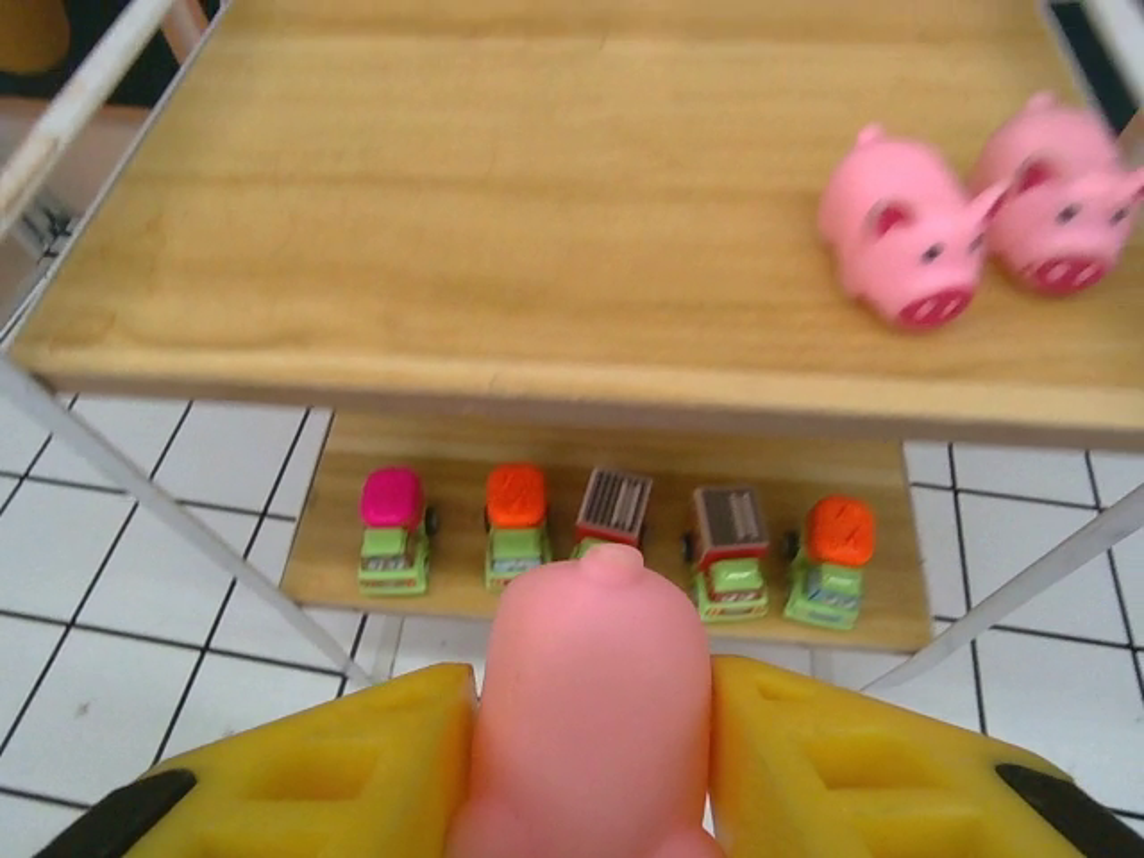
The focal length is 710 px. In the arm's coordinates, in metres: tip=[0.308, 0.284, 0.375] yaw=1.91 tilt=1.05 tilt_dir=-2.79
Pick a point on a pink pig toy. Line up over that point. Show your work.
Pink pig toy: at (590, 687)
Going straight down, the gripper lands at: (587, 696)
Offset right in the picture ≈ 0.000 m
Offset up in the picture ≈ -0.002 m
Picture right, in the arm's axes = (cos(yaw), sin(yaw)) = (cos(1.91), sin(1.91)) = (-0.333, 0.943)
Picture up, in the arm's axes = (-sin(yaw), cos(yaw)) = (-0.943, -0.333)
Move = offset right × picture right + offset up × picture up = 0.000 × (-0.333, 0.943) + (-0.002) × (-0.943, -0.333) = (0.002, 0.001) m
Goal = tip + move = (0.308, 0.284) + (0.002, 0.001) = (0.310, 0.285) m
Distance to move = √(0.002² + 0.001²) = 0.002 m
Lined up to begin with (within 0.02 m)? 0.002 < 0.02, so yes
